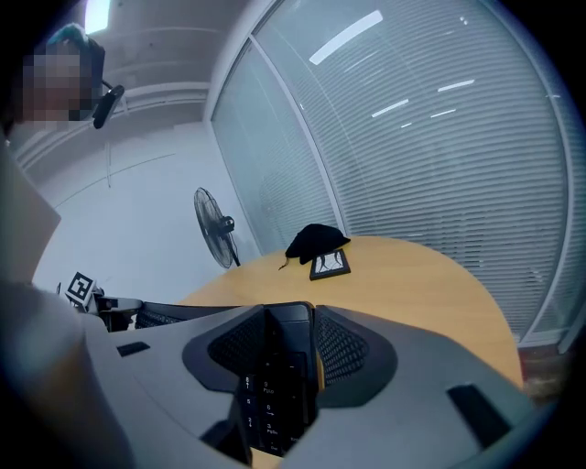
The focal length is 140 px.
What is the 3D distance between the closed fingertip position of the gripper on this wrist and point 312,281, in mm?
295

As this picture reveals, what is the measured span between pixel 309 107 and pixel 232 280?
0.95 metres

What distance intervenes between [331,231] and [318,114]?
0.59 metres

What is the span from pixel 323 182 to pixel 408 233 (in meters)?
0.48

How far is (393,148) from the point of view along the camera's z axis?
0.42 meters

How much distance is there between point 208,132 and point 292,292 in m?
2.16

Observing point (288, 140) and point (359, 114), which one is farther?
point (288, 140)

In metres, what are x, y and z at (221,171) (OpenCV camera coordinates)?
(-0.894, -0.787, 1.518)

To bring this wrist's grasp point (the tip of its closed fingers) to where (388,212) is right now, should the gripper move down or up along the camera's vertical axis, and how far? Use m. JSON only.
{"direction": "up", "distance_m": 0.154}

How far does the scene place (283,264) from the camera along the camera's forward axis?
0.60 m

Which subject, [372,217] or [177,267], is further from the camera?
[177,267]

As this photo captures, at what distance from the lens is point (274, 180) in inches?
39.08

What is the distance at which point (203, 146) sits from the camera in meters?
1.40

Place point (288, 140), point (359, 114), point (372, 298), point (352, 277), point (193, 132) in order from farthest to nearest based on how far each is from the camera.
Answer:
1. point (193, 132)
2. point (288, 140)
3. point (359, 114)
4. point (352, 277)
5. point (372, 298)

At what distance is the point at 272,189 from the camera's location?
104.9 centimetres

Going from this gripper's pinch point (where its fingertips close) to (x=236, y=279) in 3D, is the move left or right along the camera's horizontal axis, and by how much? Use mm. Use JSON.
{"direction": "left", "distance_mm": 258}

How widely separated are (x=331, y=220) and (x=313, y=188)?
0.703 ft

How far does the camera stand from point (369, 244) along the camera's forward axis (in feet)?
1.53

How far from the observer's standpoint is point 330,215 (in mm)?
767

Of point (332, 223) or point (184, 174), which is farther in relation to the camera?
point (184, 174)

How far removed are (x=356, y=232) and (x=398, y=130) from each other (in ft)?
1.64

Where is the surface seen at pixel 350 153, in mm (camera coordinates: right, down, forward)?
(258, -370, 548)

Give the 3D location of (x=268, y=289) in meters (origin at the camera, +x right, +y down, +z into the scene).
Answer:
(-0.079, 0.177, 0.426)

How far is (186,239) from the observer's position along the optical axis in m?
1.27

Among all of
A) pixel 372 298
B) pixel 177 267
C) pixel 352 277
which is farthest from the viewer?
pixel 177 267

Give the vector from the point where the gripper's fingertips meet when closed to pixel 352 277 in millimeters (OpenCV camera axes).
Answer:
(160, 54, 224)

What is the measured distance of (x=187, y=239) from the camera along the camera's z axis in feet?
4.18
